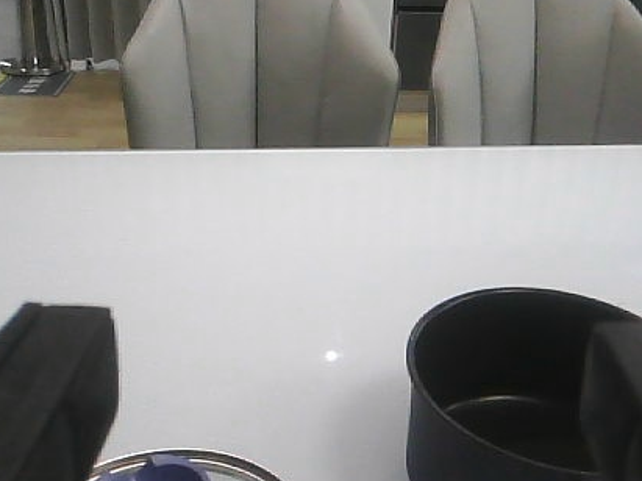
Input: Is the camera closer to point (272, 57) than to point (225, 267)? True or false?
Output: false
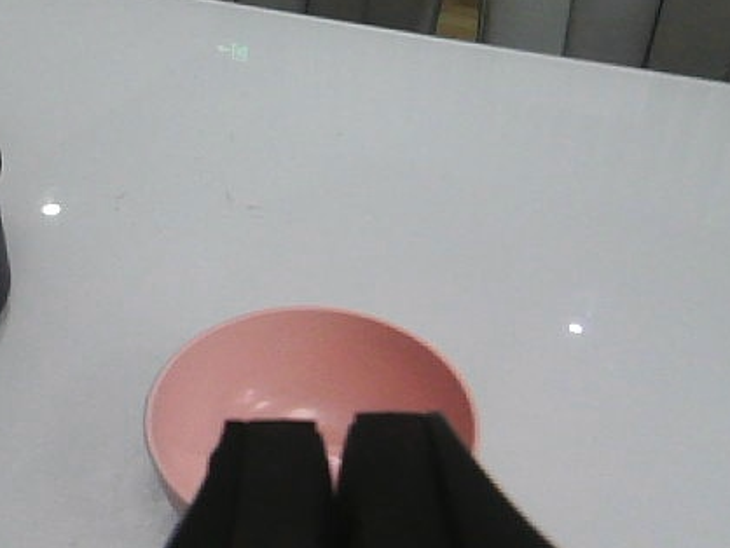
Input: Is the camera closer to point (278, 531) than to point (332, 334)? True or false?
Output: true
